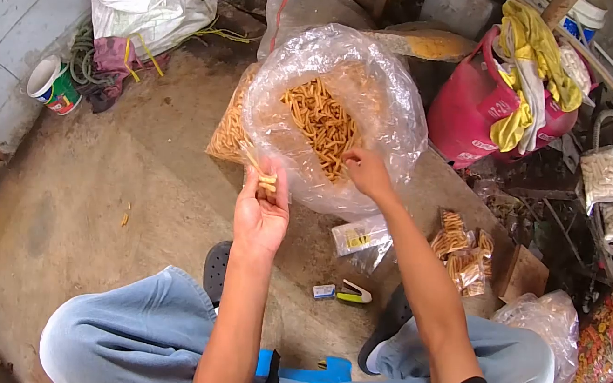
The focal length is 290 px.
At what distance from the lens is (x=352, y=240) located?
70.6 centimetres

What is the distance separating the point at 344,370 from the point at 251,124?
0.611 meters

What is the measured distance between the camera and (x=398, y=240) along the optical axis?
1.414 ft

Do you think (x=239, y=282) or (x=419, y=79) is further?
(x=419, y=79)

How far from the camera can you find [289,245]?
28.24 inches

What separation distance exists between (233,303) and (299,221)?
16.15 inches

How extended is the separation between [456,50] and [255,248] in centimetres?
65.1

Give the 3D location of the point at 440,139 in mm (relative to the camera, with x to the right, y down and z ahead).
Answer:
(395, -152, 765)

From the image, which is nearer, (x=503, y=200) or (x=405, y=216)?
(x=405, y=216)

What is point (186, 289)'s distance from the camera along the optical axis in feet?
1.537

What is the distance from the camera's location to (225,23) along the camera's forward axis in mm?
886

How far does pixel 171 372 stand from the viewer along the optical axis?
0.934ft

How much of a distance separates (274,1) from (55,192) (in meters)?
0.973

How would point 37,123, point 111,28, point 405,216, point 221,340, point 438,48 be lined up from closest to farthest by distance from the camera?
point 221,340, point 405,216, point 438,48, point 111,28, point 37,123

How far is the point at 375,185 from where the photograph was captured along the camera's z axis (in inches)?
18.86

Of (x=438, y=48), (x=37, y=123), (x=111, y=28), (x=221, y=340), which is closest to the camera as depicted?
(x=221, y=340)

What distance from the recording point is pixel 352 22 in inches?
28.60

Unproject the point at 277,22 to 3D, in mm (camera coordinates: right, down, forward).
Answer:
(-72, -496, 730)

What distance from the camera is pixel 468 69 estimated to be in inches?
20.56

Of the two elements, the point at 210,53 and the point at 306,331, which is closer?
the point at 306,331

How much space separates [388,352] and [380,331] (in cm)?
9.7

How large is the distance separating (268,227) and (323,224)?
383 mm

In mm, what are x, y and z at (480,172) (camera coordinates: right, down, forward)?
(592, -63, 834)
